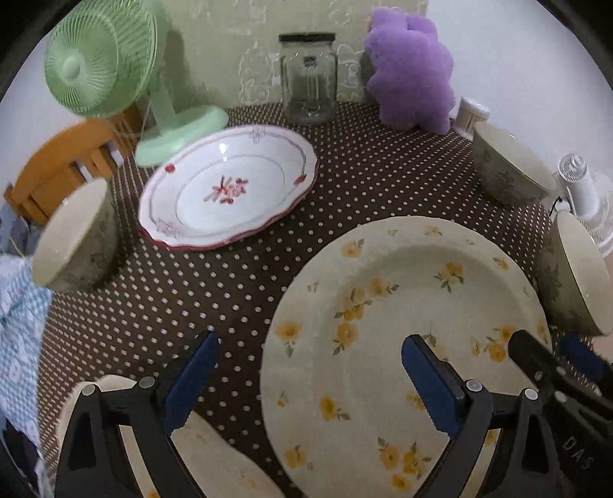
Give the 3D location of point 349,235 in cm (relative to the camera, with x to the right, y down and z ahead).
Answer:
(2.6, -1.9, 14.5)

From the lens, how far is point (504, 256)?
0.133 m

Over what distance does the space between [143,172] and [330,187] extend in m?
0.269

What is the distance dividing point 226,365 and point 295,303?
0.217 feet

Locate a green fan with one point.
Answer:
(103,57)

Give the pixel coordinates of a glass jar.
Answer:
(308, 77)

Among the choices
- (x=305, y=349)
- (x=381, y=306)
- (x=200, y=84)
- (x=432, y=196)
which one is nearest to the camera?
(x=305, y=349)

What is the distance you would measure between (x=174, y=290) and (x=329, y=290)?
0.411 ft

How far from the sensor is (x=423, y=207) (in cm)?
20.3

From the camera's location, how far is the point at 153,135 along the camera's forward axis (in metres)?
0.279

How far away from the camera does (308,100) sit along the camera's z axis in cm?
24.3

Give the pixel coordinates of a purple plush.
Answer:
(409, 69)

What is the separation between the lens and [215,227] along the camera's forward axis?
187 millimetres

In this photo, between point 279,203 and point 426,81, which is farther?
point 426,81

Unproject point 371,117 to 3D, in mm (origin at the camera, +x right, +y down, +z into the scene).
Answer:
(98, -234, 306)

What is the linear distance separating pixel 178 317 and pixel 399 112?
351 mm

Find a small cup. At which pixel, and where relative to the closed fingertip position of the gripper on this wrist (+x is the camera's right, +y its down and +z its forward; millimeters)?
[471, 115], offset (261, -276, 118)

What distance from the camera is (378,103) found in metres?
0.269

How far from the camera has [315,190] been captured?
215 mm

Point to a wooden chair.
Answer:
(65, 168)

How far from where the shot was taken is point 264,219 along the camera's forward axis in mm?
155

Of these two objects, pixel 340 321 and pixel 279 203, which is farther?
pixel 279 203
